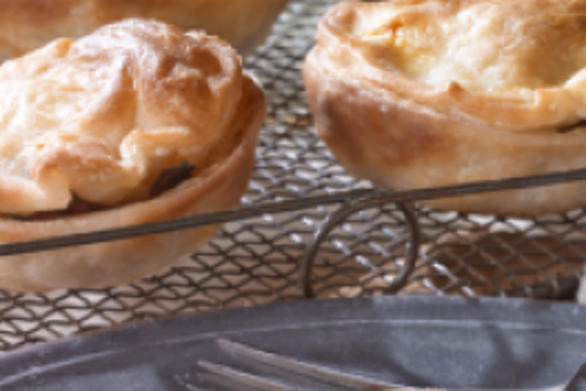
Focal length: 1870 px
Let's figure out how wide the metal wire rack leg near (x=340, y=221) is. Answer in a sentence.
My estimate is 21mm.
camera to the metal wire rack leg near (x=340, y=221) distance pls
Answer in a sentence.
The metal wire rack leg near (x=340, y=221) sits about 313mm away.
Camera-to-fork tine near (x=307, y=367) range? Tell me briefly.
Depth: 297mm.
